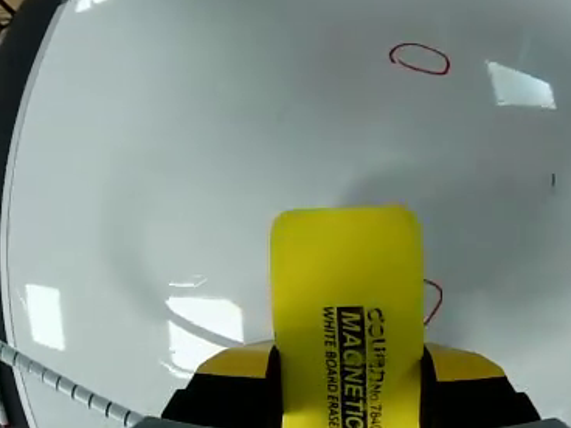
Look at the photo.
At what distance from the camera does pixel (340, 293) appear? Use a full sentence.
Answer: Pixel (340, 293) lies at roughly 9.3 centimeters from the camera.
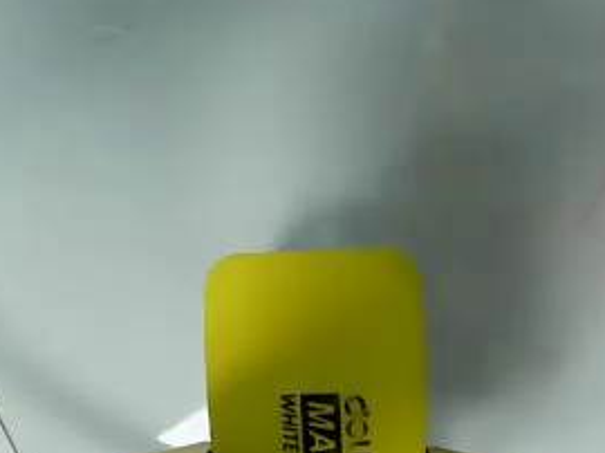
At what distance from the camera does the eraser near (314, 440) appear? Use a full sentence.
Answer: The eraser near (314, 440) lies at roughly 8.9 centimeters from the camera.
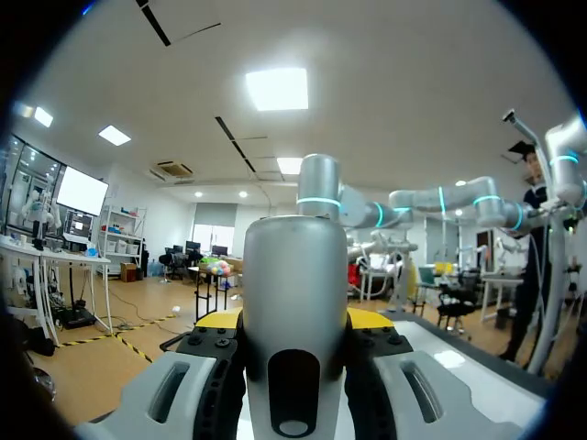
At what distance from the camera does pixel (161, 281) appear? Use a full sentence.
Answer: Pixel (161, 281) lies at roughly 373.1 centimeters from the camera.
